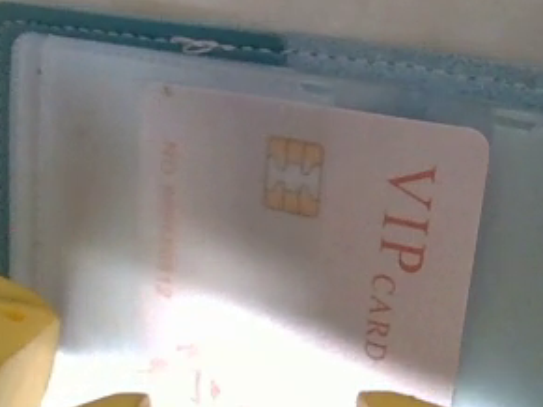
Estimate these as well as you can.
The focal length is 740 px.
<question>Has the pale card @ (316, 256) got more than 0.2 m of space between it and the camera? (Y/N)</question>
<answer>N</answer>
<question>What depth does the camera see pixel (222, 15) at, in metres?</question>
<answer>roughly 0.118 m</answer>
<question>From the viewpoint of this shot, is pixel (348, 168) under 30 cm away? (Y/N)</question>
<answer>Y</answer>
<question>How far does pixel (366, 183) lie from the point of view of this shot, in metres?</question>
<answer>roughly 0.110 m</answer>
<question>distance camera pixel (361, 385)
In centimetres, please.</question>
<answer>roughly 11.8 cm</answer>
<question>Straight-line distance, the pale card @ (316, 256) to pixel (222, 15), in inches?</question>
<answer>roughly 1.6 in</answer>
